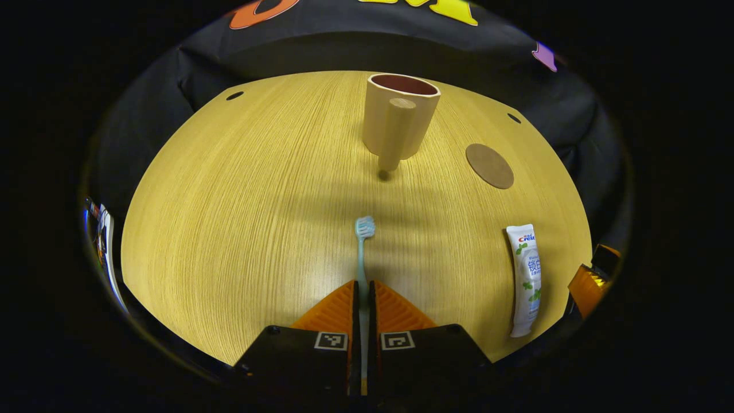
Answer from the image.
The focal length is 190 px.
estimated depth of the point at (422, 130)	17 cm
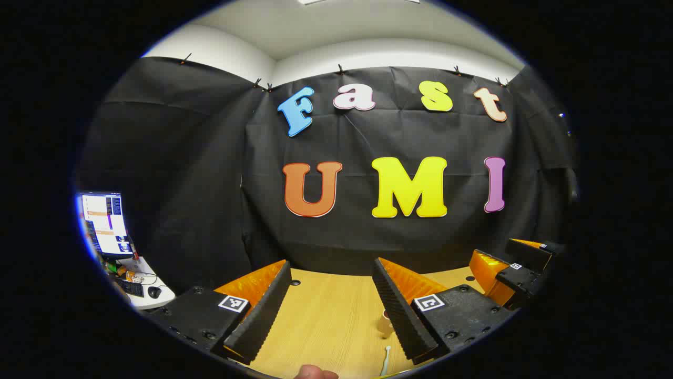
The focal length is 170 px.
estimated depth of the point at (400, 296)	8 cm
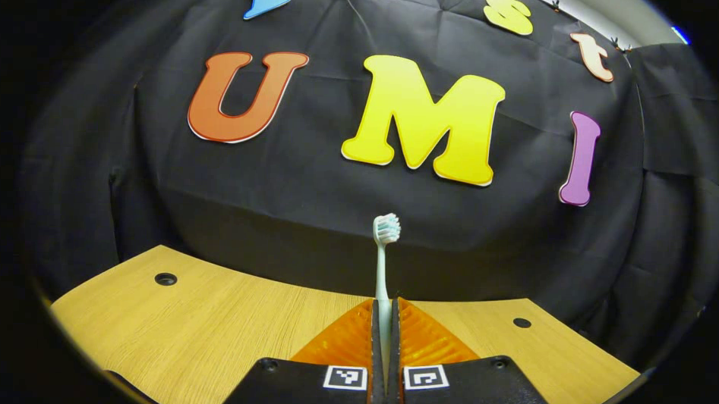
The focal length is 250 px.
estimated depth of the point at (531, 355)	27 cm
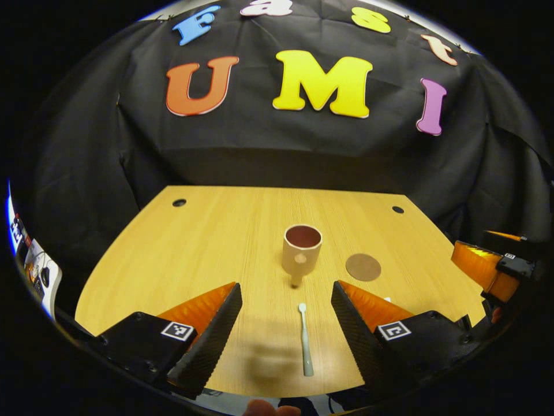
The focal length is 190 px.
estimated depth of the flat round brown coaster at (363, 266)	35 cm
